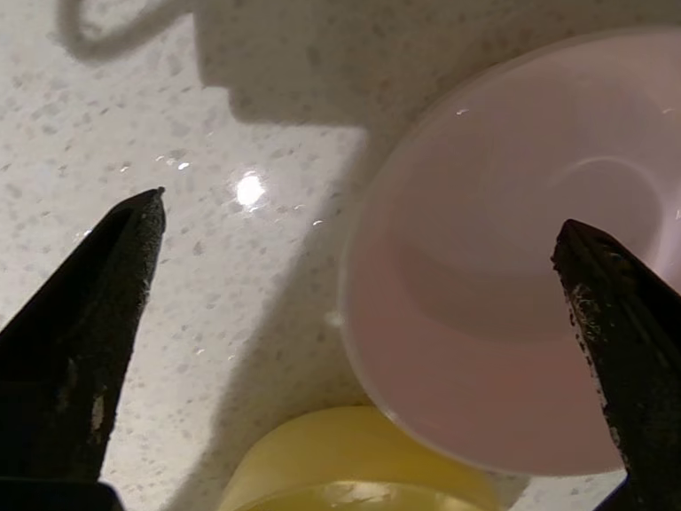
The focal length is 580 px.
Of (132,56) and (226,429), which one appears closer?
(132,56)

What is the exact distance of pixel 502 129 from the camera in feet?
0.605

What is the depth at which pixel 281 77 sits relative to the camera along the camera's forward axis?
6.92 inches

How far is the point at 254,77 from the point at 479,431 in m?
0.130

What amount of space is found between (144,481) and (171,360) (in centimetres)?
6.9

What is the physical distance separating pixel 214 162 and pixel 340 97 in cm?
4.6

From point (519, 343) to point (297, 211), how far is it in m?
0.091

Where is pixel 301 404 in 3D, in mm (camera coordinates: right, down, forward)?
(-16, 60, 232)

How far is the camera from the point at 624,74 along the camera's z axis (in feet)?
0.566

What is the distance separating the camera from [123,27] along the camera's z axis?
6.56 inches

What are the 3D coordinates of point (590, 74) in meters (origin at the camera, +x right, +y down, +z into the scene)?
(0.074, -0.054, 0.174)

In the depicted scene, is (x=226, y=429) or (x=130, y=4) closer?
(x=130, y=4)

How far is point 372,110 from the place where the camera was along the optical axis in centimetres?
18.2

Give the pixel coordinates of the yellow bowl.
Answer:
(349, 475)

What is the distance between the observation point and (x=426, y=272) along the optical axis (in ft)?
0.655

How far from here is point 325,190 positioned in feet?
0.635

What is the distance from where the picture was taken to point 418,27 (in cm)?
17.1

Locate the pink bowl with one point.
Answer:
[625, 186]
